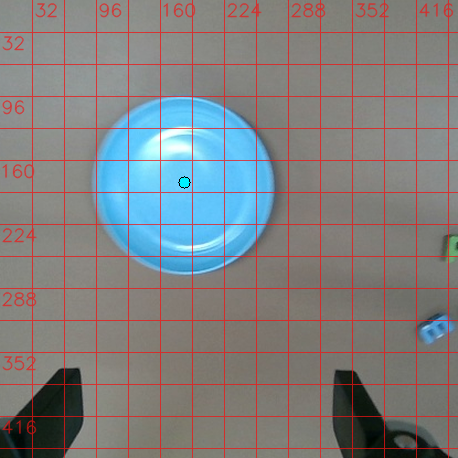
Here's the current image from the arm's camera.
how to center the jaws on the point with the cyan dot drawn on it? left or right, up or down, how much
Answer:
Left: 1.9in, up: 3.5in
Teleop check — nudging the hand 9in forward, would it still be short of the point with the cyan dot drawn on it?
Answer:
Yes
